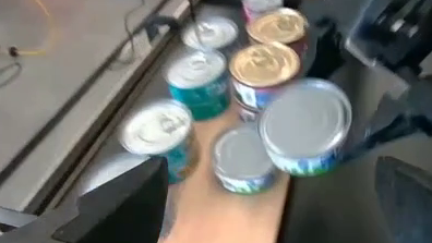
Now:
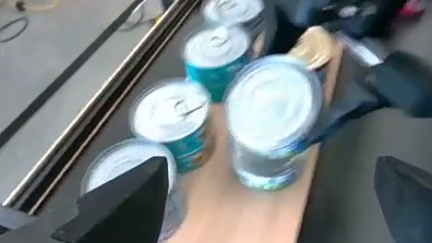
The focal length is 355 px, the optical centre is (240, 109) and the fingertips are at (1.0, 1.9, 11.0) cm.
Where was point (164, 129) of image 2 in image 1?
[152, 144]
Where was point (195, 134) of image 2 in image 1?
[180, 148]
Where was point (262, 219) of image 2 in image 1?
[244, 219]
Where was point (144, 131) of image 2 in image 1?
[134, 146]
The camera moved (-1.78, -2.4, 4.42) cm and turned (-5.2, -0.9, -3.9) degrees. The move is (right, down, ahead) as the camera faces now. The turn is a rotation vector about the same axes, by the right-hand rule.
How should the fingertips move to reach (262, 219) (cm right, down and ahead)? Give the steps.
Match in image 1: (244, 219)
Lens distortion: small
Corrected for the turn = (244, 219) rotated by (5.2, 0.9, 3.9) degrees = (243, 185)
Shift in y = 185 - 219 = -34 px
Pixels from centre = 185 - 109 = 76 px
Depth = (focal length · move down - pixels from centre · move ahead) / shift = (355 · (-2.4) - 76 · 4.42) / (-34) = (-852 - 335.92) / (-34) = -1187.92 / (-34) = 34.9 cm
Right of the camera ≈ 2.1 cm
Down from the camera ≈ 11.0 cm
From the fingertips = (right, down, depth) - fingertips = (2.1, 11.0, 34.9) - (1.0, 1.9, 11.0) = (1.1, 9.1, 23.9) cm
Between the fingers? no
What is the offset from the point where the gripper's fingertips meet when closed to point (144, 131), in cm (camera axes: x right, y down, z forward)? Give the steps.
Match in image 1: (134, 146)
Lens distortion: small
Corrected for the turn = (134, 146) rotated by (5.2, 0.9, 3.9) degrees = (139, 107)
Shift in y = 107 - 131 = -24 px
Pixels from centre = 107 - 109 = -2 px
Depth = (focal length · move down - pixels from centre · move ahead) / shift = (355 · (-2.4) - (-2) · 4.42) / (-24) = (-852 - (-8.84)) / (-24) = -843.16 / (-24) = 35.1 cm
Right of the camera = (x - centre x) · depth / focal length = (144 - 240) · 35.1 / 355 = -9.5 cm
Down from the camera = (y - centre y) · depth / focal length = (131 - 109) · 35.1 / 355 = 2.2 cm
From the fingertips = (right, down, depth) - fingertips = (-9.5, 2.2, 35.1) - (1.0, 1.9, 11.0) = (-10.5, 0.3, 24.1) cm
Between the fingers? no
